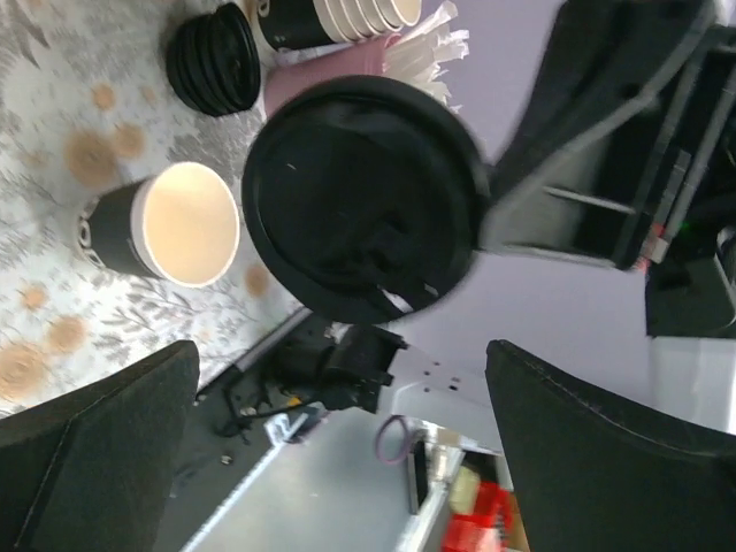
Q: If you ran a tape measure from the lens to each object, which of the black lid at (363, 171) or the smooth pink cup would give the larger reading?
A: the smooth pink cup
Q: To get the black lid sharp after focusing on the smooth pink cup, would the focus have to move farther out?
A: no
